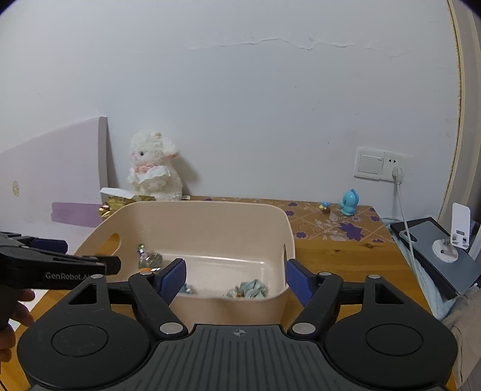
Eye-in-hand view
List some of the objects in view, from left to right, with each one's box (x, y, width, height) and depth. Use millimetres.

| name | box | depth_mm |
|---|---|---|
| beige plastic bin | [76, 201, 219, 128] | 413 |
| white plush sheep | [127, 132, 55, 69] | 546 |
| brown floral mat | [191, 196, 202, 47] | 545 |
| crumpled grey-green cloth | [225, 279, 42, 20] | 320 |
| blue toy figurine | [339, 189, 20, 27] | 546 |
| white wall socket | [380, 151, 29, 31] | 541 |
| white power plug | [392, 167, 12, 17] | 534 |

